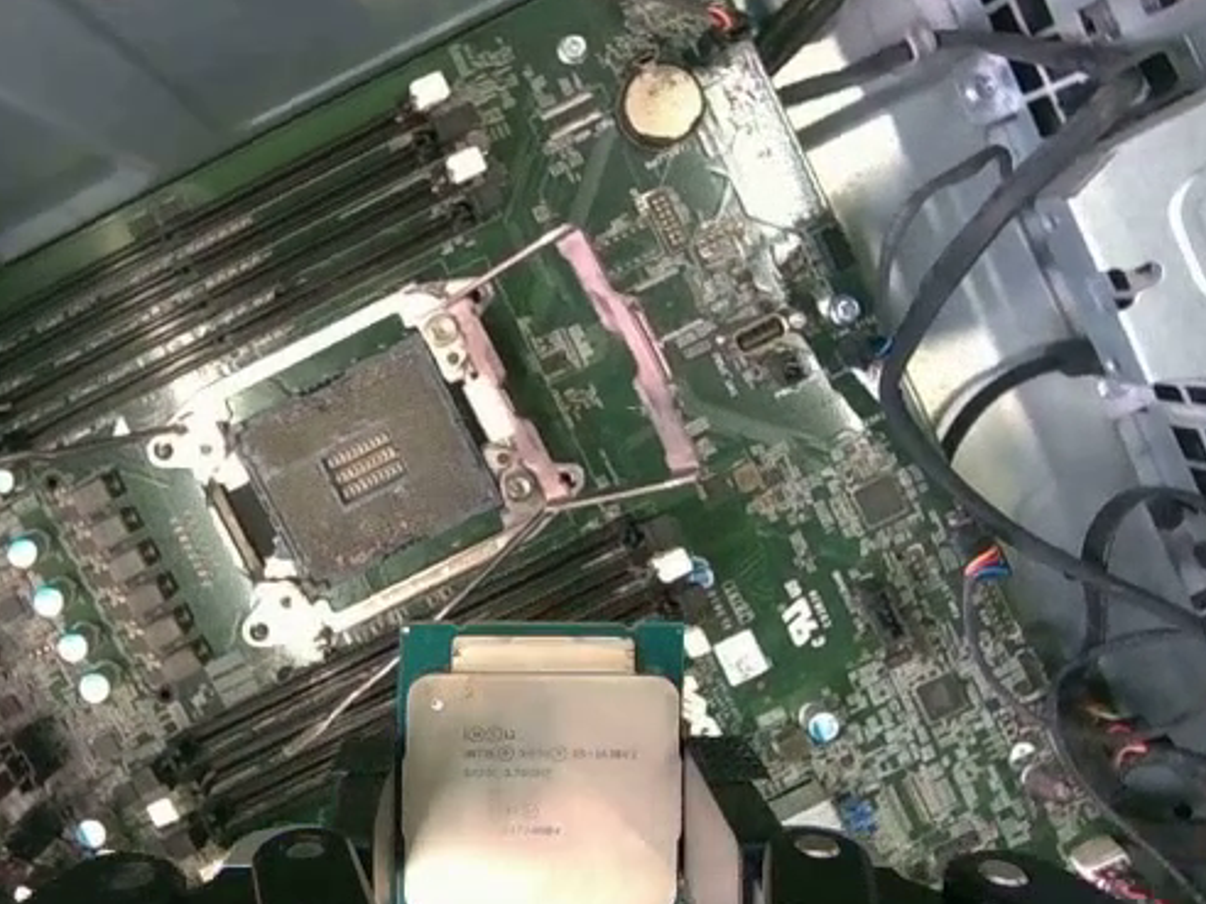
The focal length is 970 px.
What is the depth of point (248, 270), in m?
0.260
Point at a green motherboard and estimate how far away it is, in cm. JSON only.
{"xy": [731, 442], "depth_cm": 26.6}
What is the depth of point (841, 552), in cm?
26.9
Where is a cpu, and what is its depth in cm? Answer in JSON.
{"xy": [535, 817], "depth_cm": 14.5}
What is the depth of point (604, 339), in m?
0.264
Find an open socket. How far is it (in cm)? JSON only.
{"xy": [364, 471], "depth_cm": 26.3}
